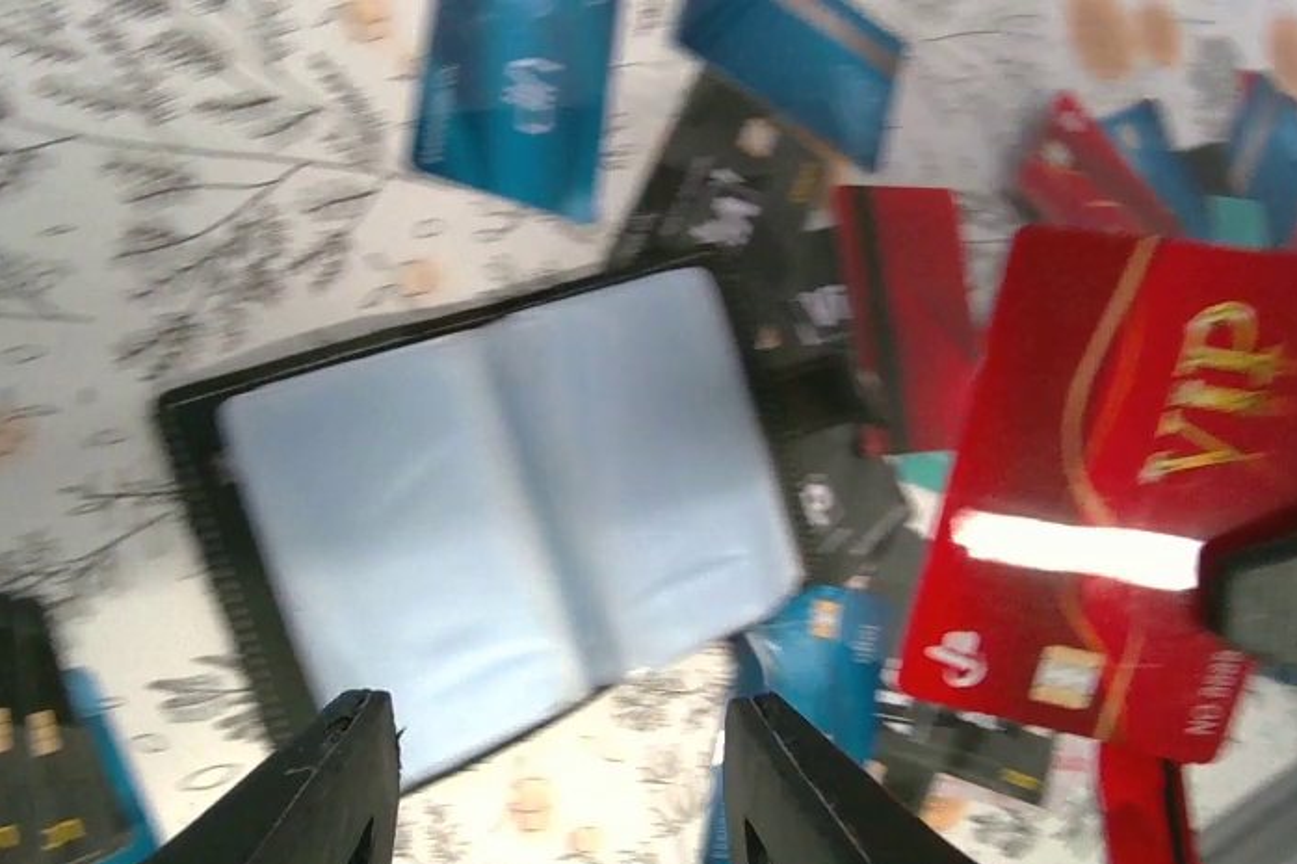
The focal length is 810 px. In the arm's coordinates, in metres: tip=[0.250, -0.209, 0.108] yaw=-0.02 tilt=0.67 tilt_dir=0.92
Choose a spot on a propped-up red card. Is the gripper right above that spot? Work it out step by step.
Propped-up red card: pixel (1151, 418)
Going straight down, the gripper lands at: (387, 632)
Error right in the picture ≈ 0.101 m
Error up in the picture ≈ 0.040 m
Picture right, in the arm's axes = (cos(yaw), sin(yaw)) = (cos(-0.02), sin(-0.02)) = (1.000, -0.020)
Picture up, in the arm's axes = (-sin(yaw), cos(yaw)) = (0.020, 1.000)
Move = error right × picture right + error up × picture up = 0.101 × (1.000, -0.020) + 0.040 × (0.020, 1.000) = (0.102, 0.038) m
Goal = tip + move = (0.250, -0.209) + (0.102, 0.038) = (0.352, -0.171) m
Length of the move = √(0.102² + 0.038²) = 0.109 m
Lined up (within 0.02 m)? 0.109 ≥ 0.02, so no
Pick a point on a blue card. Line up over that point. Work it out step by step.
Blue card: pixel (510, 121)
Going straight down, the gripper lands at: (387, 632)
Error right in the picture ≈ 0.033 m
Error up in the picture ≈ 0.131 m
Picture right, in the arm's axes = (cos(yaw), sin(yaw)) = (cos(-0.02), sin(-0.02)) = (1.000, -0.020)
Picture up, in the arm's axes = (-sin(yaw), cos(yaw)) = (0.020, 1.000)
Move = error right × picture right + error up × picture up = 0.033 × (1.000, -0.020) + 0.131 × (0.020, 1.000) = (0.036, 0.130) m
Goal = tip + move = (0.250, -0.209) + (0.036, 0.130) = (0.286, -0.079) m
Length of the move = √(0.036² + 0.130²) = 0.135 m
Lined up to begin with (within 0.02 m)? 0.135 ≥ 0.02, so no
